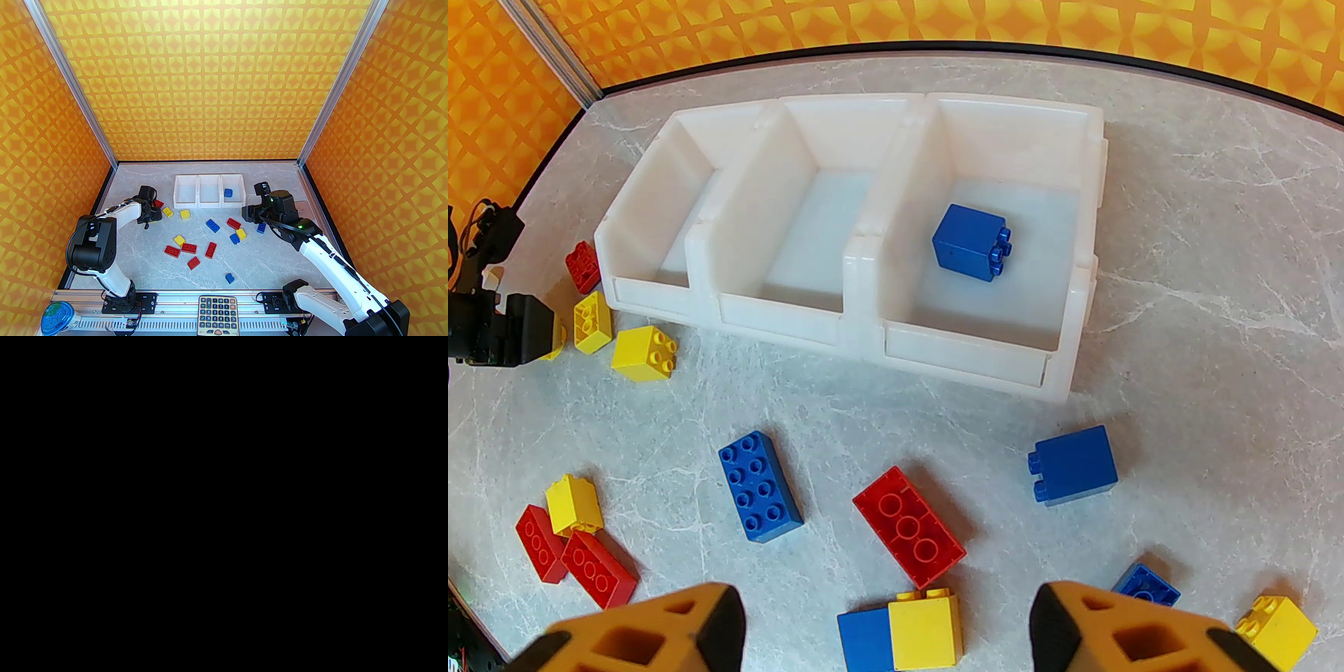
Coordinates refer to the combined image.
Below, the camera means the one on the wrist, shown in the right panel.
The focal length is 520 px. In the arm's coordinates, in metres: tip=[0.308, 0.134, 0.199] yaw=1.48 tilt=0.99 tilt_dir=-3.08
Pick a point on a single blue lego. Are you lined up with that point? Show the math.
Single blue lego: at (969, 241)
Spot straight below the gripper: (963, 591)
Error right in the image ≈ 0.023 m
Error up in the image ≈ 0.201 m
Image right, in the arm's axes = (cos(yaw), sin(yaw)) = (cos(1.48), sin(1.48)) = (0.091, 0.996)
Image up, in the arm's axes = (-sin(yaw), cos(yaw)) = (-0.996, 0.091)
Move = error right * image right + error up * image up = 0.023 * (0.091, 0.996) + 0.201 * (-0.996, 0.091) = (-0.198, 0.041) m
Target = tip + move = (0.308, 0.134) + (-0.198, 0.041) = (0.110, 0.175) m
Distance to move = sqrt((-0.198)^2 + 0.041^2) = 0.202 m
Lined up (within 0.02 m)? 0.202 >= 0.02, so no
